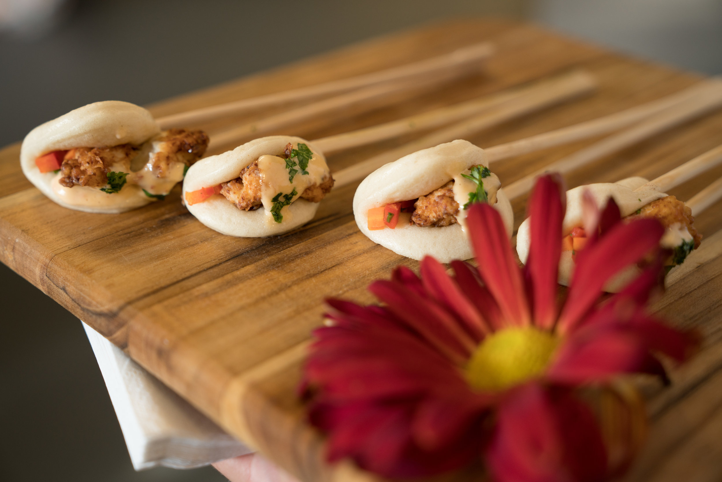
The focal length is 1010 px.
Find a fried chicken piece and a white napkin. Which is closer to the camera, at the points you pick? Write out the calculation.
Fried chicken piece: at (251, 189), depth ≈ 33.5 cm
White napkin: at (158, 415), depth ≈ 30.4 cm
Comparison: 30.4 < 33.5
Answer: white napkin
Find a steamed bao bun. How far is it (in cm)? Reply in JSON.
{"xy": [414, 186], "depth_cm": 32.5}
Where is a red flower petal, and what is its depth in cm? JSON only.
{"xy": [546, 248], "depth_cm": 27.0}
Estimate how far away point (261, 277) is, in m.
0.327
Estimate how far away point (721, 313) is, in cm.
31.2
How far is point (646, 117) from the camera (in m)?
0.447
